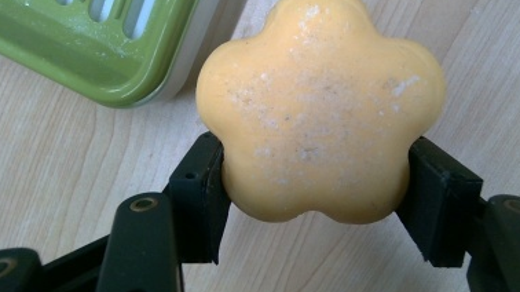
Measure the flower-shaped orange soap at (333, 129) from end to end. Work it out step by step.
True size ≈ 6.0 cm
Opposite edges: (222, 46), (406, 184)
Apparent size = √((406 - 222)² + (184 - 46)²) = 230 px
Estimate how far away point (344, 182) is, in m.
0.075
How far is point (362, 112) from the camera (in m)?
0.071
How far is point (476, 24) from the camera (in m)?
0.125
